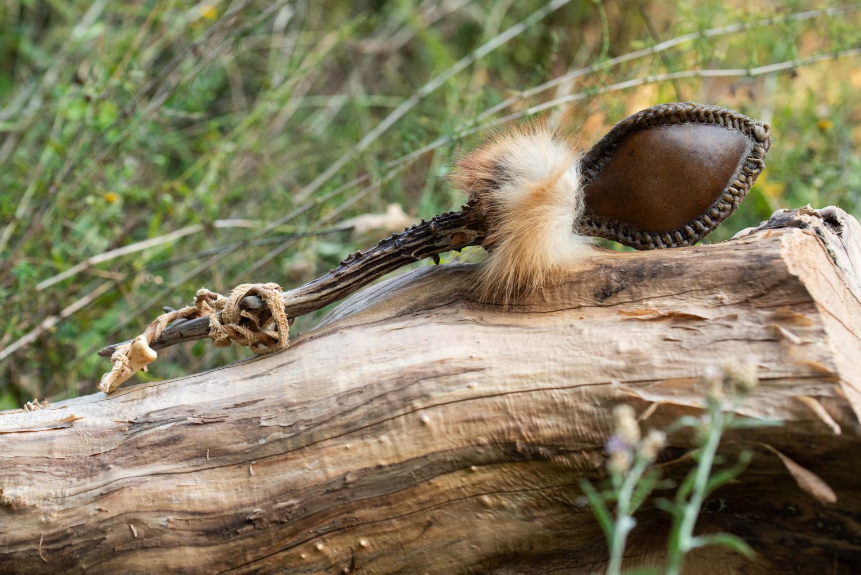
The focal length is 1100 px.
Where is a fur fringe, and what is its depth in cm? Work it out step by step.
Pixel: (524, 210)
Endpoints: (524, 131), (526, 293)
Apparent size = √((526 - 524)² + (293 - 131)²) = 162 px
True size ≈ 8.0 cm
Depth = focal length · true size / apparent size = 1100 · 8.0 / 162 = 54.3 cm
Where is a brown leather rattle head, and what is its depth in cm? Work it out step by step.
Pixel: (671, 174)
Endpoints: (580, 224), (769, 129)
Apparent size = √((769 - 580)² + (224 - 129)²) = 212 px
True size ≈ 10.3 cm
Depth = focal length · true size / apparent size = 1100 · 10.3 / 212 = 53.4 cm
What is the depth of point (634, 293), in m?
0.52
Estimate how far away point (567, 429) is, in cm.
49.4
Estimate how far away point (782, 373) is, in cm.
46.7
